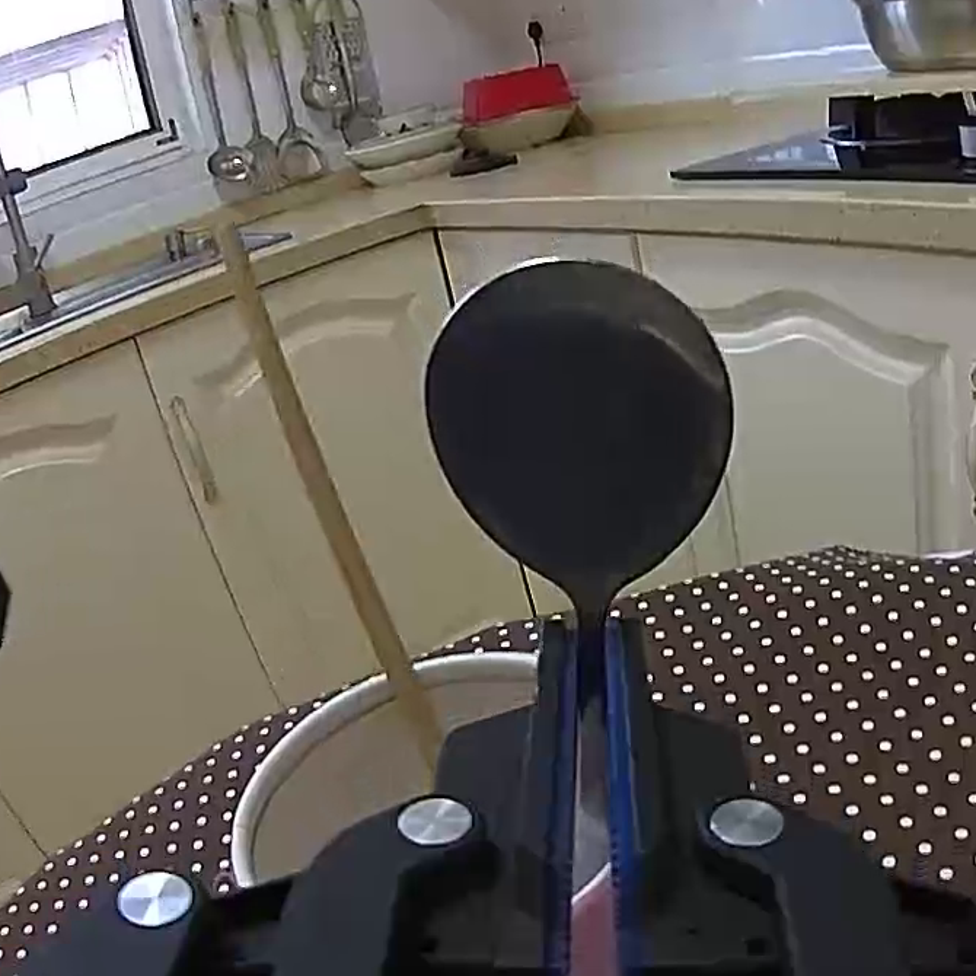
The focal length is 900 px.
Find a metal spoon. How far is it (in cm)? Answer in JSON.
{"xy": [571, 386], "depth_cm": 11.4}
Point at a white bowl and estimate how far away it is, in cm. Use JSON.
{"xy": [345, 761], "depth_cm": 17.0}
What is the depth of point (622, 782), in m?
0.088
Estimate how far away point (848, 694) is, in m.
0.295
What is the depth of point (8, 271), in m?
1.301
